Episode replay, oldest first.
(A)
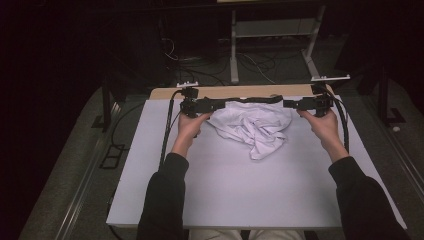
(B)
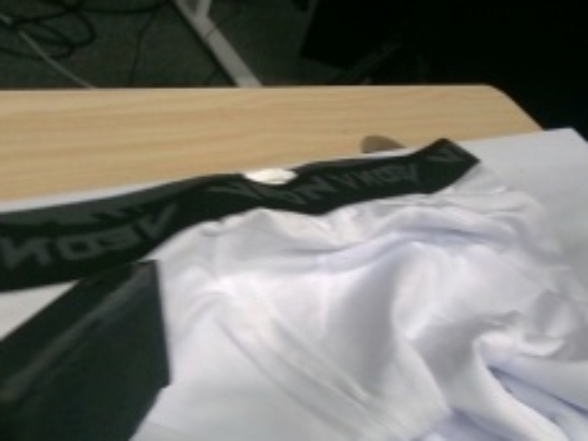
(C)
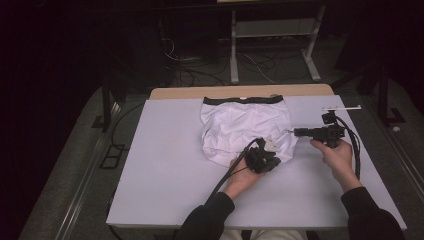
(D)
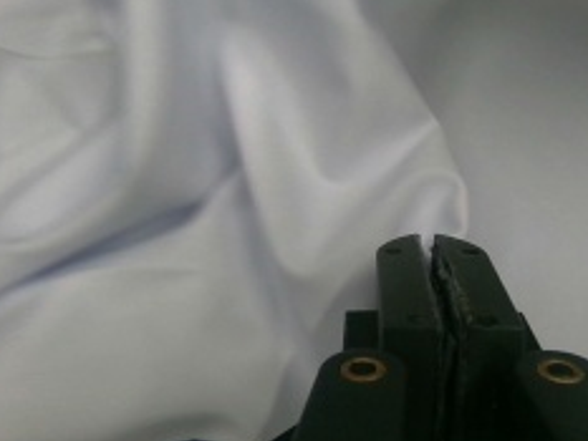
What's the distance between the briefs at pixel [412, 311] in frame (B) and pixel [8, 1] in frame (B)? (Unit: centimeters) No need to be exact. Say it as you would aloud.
one hundred sixty-one centimetres
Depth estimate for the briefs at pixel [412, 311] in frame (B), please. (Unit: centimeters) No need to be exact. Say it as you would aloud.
twenty-eight centimetres
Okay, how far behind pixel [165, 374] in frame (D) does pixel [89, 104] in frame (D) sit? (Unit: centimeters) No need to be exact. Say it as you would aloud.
seven centimetres
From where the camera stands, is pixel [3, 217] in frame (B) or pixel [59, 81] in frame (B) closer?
pixel [3, 217] in frame (B)
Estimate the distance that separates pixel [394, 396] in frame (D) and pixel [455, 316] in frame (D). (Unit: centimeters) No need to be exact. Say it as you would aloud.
two centimetres
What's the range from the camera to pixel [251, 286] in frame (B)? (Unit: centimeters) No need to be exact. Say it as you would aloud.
twenty-six centimetres
